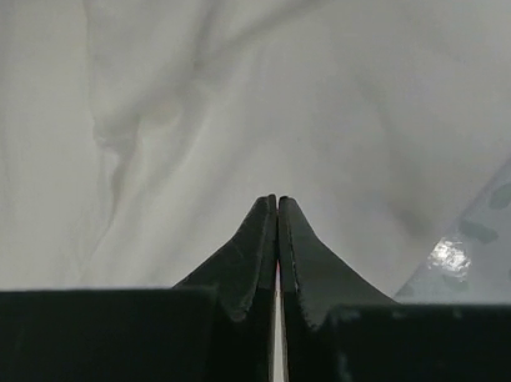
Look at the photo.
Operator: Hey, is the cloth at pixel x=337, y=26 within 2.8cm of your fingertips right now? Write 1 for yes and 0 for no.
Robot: 0
